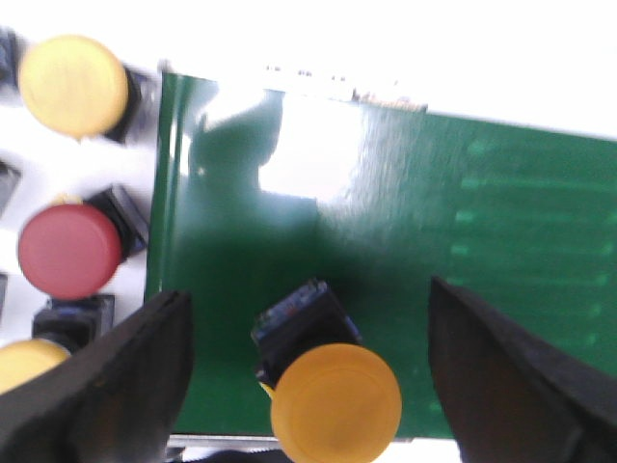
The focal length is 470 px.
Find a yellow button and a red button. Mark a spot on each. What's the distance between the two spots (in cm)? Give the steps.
Yellow button: pixel (337, 404), depth ≈ 13.4 cm
Red button: pixel (69, 250), depth ≈ 18.5 cm
Offset across the image ≈ 10.8 cm
Depth offset = 18.5 - 13.4 = 5.1 cm
Distance = sqrt(offset across the image^2 + depth offset^2) = sqrt(10.8^2 + 5.1^2) = 11.9 cm
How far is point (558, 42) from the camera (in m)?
0.283
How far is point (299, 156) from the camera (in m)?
0.200
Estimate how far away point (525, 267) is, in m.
0.221
